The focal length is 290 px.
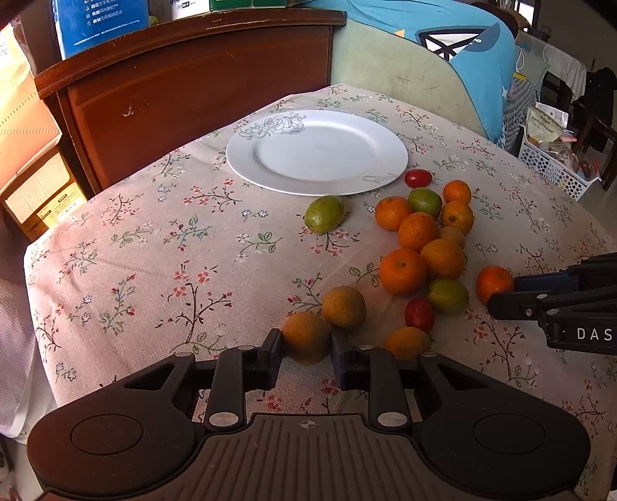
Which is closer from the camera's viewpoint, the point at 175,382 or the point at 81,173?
the point at 175,382

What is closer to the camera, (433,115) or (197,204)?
(197,204)

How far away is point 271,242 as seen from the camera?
22.7 cm

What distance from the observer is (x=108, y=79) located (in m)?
0.20

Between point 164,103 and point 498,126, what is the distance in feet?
1.61

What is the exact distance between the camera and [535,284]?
172mm

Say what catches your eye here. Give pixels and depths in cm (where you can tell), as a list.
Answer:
- white plate [316, 153]: 30.8 cm
- brown fruit [306, 337]: 14.3 cm
- white basket [555, 166]
- wooden cabinet [192, 85]: 29.5 cm

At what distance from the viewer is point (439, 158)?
314 mm

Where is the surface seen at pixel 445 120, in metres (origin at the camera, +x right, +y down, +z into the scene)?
(0.219, -0.235, 0.383)

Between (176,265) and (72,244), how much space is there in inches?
5.35

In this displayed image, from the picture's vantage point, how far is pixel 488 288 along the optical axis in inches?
7.09

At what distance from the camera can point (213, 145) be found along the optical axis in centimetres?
32.5

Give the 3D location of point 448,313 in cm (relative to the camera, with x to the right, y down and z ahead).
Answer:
(9.6, 3.2, 18.0)

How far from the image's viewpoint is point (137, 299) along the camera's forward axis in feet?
0.60

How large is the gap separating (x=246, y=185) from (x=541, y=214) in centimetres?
34.9

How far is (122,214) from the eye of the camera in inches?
9.73

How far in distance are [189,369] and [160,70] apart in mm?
339

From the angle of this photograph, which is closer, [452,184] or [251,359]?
[251,359]
